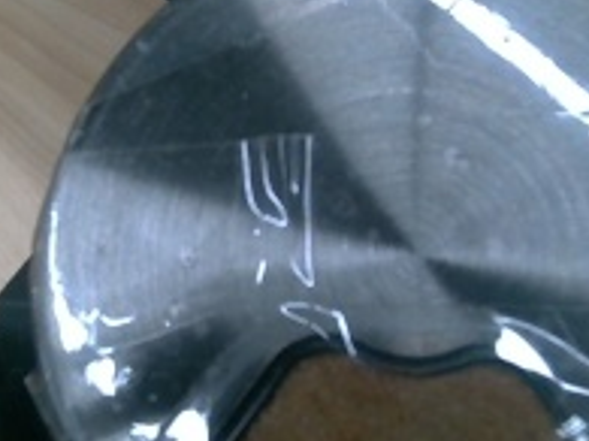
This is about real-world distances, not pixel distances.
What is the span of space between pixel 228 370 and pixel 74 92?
0.25 meters

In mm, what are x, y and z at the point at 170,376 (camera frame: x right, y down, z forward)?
(-12, 15, 67)

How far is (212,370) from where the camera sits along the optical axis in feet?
0.22

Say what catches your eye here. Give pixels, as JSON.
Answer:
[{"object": "shiny metal-lidded jar", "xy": [403, 188]}]

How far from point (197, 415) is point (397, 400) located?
0.02 meters

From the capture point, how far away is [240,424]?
0.07 m

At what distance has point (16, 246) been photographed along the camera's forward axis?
0.885 feet

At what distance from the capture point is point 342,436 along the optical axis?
64 mm

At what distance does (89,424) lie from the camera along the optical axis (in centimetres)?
6.6

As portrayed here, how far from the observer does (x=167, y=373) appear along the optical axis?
67 millimetres

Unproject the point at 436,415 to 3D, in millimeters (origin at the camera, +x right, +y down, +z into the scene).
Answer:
(14, 19, 64)

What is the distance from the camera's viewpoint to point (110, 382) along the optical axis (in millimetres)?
67

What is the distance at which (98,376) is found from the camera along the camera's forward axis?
0.220 feet
